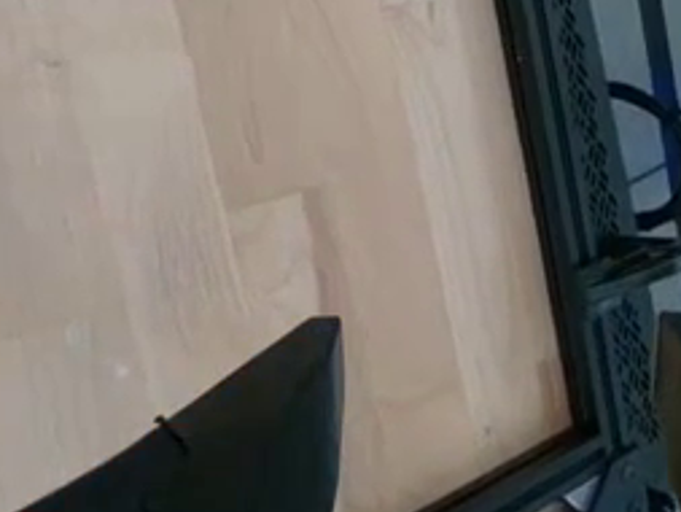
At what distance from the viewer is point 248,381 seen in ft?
0.287

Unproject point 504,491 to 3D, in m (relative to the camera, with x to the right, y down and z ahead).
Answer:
(0.076, 0.108, 0.403)

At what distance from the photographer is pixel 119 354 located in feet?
1.085

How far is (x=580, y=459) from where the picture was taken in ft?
1.394

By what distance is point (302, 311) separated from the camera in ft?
1.204

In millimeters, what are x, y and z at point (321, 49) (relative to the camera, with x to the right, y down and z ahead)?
(-7, -87, 365)

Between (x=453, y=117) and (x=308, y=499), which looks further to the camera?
(x=453, y=117)

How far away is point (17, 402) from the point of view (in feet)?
1.031

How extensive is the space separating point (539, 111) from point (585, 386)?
13.9 centimetres

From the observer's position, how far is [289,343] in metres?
0.098

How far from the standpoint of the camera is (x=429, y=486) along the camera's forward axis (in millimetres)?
404

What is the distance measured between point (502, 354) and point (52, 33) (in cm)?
24.5

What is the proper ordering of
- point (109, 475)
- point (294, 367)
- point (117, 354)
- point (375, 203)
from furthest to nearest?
point (375, 203) > point (117, 354) > point (294, 367) > point (109, 475)

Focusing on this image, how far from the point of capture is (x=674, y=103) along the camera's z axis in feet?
5.659

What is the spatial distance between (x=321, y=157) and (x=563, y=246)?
13.5cm

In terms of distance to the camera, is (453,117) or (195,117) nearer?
(195,117)

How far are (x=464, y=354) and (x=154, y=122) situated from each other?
0.584 ft

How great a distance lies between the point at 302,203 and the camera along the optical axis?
0.364 meters

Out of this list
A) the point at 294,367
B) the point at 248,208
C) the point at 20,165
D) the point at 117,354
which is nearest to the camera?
the point at 294,367

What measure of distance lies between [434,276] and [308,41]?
0.120m

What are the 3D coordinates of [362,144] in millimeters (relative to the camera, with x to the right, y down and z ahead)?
(10, -49, 377)

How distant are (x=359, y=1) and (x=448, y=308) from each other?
0.473 feet

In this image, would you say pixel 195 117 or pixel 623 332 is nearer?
pixel 195 117
